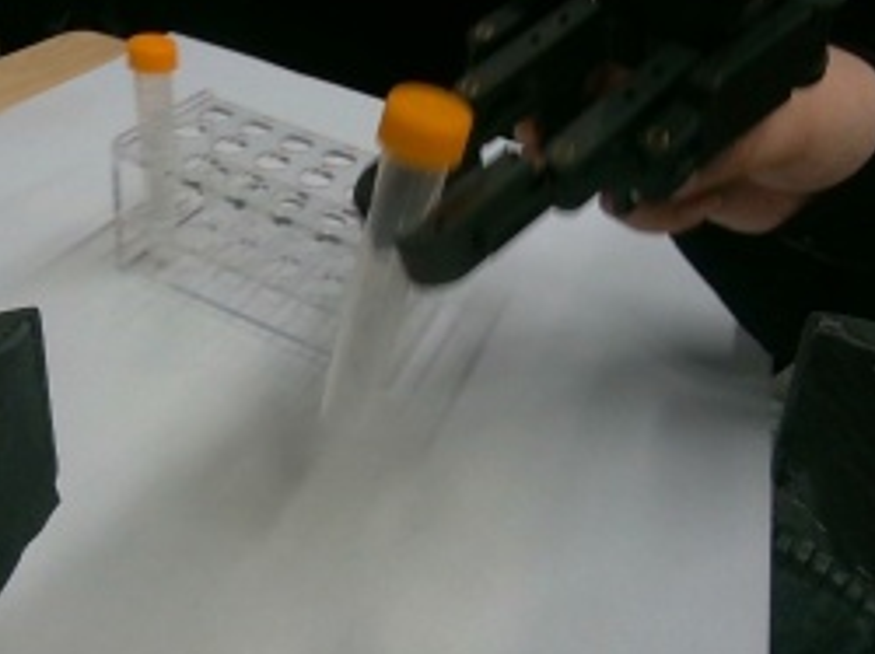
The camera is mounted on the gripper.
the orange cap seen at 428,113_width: 0.020 m
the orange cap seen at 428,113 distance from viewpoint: 0.175 m
